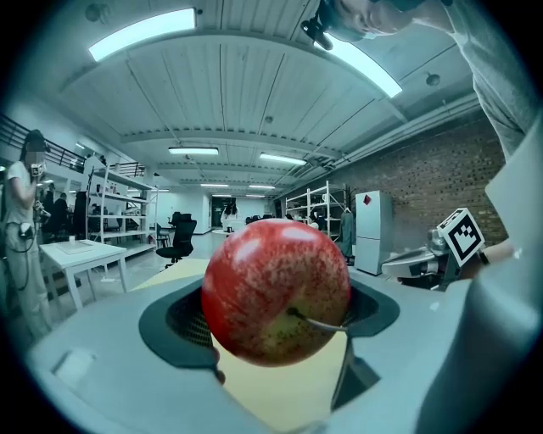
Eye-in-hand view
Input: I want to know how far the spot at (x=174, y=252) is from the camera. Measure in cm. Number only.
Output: 181.3
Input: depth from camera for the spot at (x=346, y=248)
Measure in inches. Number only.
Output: 99.0
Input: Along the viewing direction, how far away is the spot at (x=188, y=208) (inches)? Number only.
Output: 180.2
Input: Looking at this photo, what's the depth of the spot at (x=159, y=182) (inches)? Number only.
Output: 163.3
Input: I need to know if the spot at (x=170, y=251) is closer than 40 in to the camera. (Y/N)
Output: N
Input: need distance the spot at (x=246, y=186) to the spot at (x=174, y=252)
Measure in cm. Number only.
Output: 366.5
